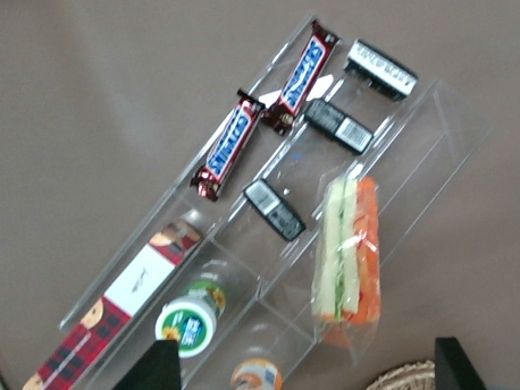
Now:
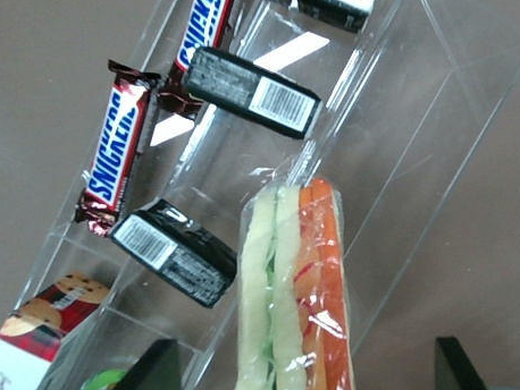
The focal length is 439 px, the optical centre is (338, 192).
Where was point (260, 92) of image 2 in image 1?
[343, 126]
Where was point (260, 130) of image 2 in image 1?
[317, 149]
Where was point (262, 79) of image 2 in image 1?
[346, 119]
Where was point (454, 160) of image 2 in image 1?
[438, 189]
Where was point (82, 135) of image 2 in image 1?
[197, 134]
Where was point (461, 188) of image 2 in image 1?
[440, 209]
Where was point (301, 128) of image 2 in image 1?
[361, 150]
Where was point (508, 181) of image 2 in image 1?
[471, 209]
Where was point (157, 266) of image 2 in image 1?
[265, 213]
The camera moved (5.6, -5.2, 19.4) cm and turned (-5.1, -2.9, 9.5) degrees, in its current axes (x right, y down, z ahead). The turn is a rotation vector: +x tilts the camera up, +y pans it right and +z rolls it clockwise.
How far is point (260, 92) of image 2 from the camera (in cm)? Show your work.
In image 1: (343, 126)
Lens distortion: small
With the camera's turn undone = (343, 126) rotated by (5.1, 2.9, -9.5) degrees = (351, 84)
Parallax in x = 351 - 260 = 91 px
Pixels from centre = 351 - 338 = 13 px
Depth = (focal length * move right - pixels from centre * move ahead) / parallax = (439 * 5.6 - 13 * 19.4) / 91 = (2458.4 - 252.2) / 91 = 2206.2 / 91 = 24.2 cm
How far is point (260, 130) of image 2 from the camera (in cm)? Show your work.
In image 1: (317, 149)
Lens distortion: small
With the camera's turn undone = (317, 149) rotated by (5.1, 2.9, -9.5) degrees = (329, 112)
Parallax in x = 329 - 260 = 69 px
Pixels from centre = 329 - 338 = -9 px
Depth = (focal length * move right - pixels from centre * move ahead) / parallax = (439 * 5.6 - (-9) * 19.4) / 69 = (2458.4 - (-174.6)) / 69 = 2633 / 69 = 38.2 cm
